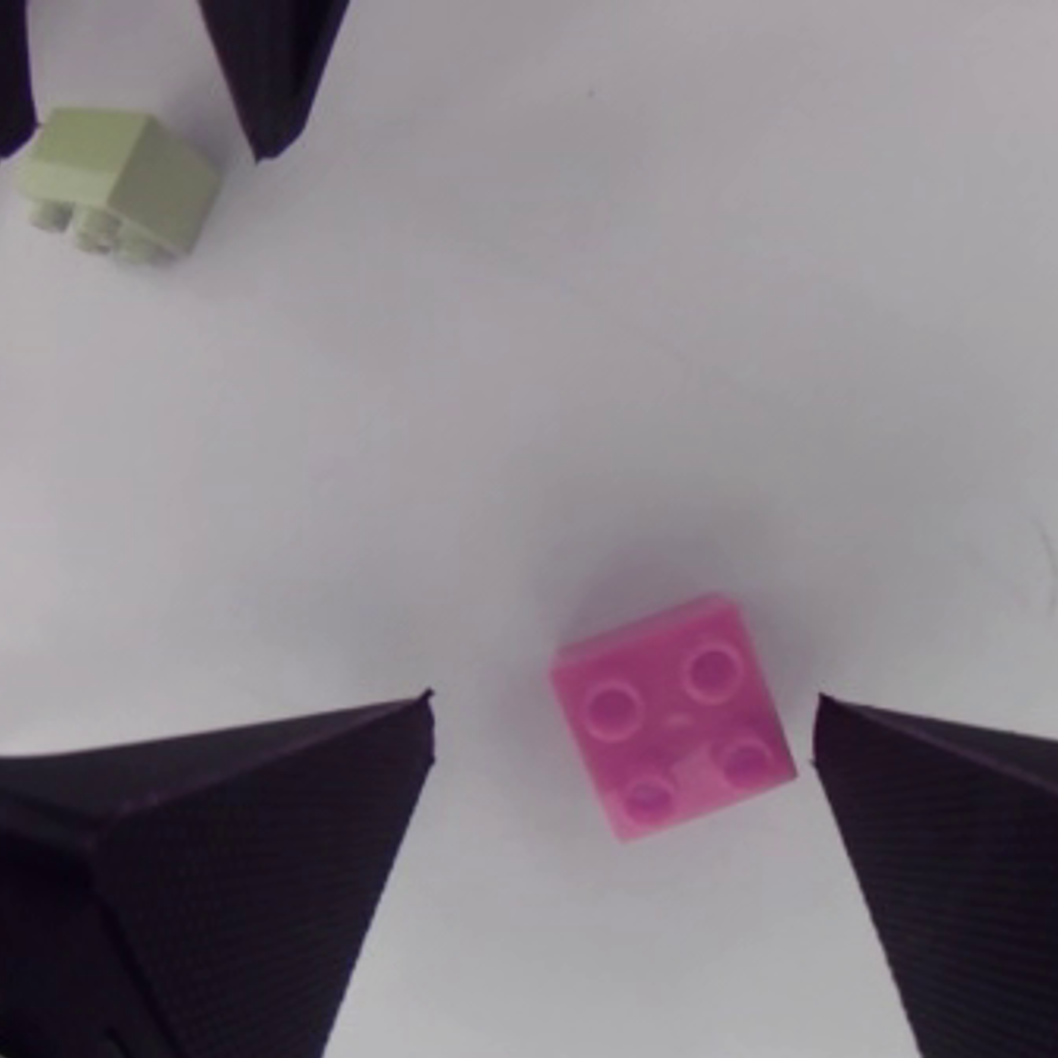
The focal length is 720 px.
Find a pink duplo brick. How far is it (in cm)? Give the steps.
Pixel: (675, 722)
Opposite edges: (581, 750), (767, 681)
Size in pixels = sqrt((767 - 581)**2 + (750 - 681)**2) = 198 px
Actual size ~ 3.1 cm
Depth = focal length * actual size / size in pixels = 720 * 3.1 / 198 = 11.3 cm
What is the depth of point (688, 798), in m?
0.108
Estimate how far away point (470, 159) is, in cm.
12.3
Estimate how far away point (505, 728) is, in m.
0.126
